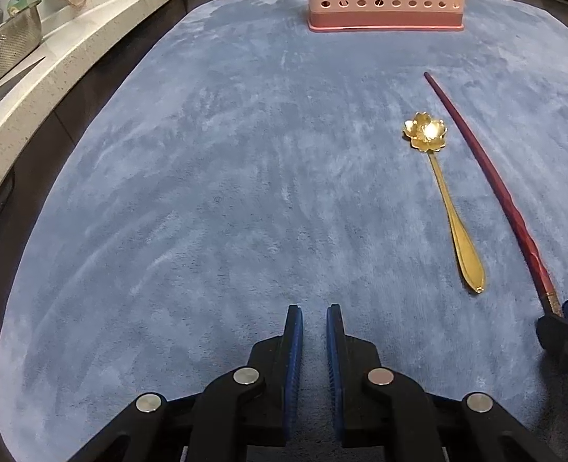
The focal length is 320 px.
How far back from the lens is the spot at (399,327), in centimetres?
Close to 12.7 cm.
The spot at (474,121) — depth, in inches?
I'd estimate 7.4 in.
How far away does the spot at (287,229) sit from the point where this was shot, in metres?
Around 0.165 m.
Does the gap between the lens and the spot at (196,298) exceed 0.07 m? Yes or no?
Yes
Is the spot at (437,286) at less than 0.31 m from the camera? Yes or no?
Yes
